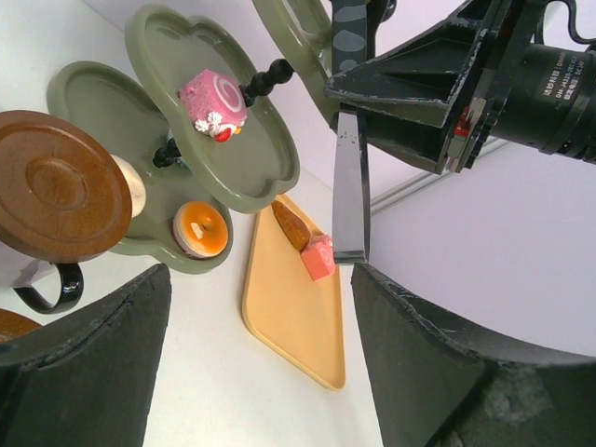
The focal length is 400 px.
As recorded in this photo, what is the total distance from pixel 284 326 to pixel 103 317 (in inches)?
19.09

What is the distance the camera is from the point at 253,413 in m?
0.43

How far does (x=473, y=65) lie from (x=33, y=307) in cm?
31.6

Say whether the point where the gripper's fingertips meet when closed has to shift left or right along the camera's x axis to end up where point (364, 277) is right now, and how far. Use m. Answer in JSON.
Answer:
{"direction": "right", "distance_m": 0.035}

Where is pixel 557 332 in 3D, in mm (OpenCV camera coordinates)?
(460, 195, 746)

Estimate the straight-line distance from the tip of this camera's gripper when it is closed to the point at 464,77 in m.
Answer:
0.16

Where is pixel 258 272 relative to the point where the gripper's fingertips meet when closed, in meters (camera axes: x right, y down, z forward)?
(-0.043, 0.051, 0.415)

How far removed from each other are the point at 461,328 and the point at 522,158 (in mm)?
937

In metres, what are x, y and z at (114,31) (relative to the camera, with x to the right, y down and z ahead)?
(-0.264, -0.276, 0.552)

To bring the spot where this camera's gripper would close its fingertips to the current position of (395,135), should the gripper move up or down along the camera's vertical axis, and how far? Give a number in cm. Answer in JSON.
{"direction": "up", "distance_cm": 7.8}

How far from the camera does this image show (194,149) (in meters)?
0.32

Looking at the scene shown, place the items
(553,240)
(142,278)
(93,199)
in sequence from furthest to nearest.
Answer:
1. (553,240)
2. (93,199)
3. (142,278)

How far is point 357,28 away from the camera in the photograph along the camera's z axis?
0.28m

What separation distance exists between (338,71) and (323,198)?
64.3cm

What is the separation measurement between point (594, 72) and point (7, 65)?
477 millimetres

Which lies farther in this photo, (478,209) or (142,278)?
(478,209)

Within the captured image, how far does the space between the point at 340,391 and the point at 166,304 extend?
1.711 ft

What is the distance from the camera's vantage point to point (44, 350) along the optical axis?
68 mm

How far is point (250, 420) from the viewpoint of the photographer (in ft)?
1.40

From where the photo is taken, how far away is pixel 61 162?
0.26 m

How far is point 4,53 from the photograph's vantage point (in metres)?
0.38

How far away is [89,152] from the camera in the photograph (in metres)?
0.28

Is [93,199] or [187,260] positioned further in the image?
[187,260]

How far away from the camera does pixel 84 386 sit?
0.07m

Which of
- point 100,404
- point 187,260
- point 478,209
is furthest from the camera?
point 478,209

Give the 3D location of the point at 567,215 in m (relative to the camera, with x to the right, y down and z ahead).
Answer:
(0.515, -0.015, 0.807)

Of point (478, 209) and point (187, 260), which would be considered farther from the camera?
point (478, 209)
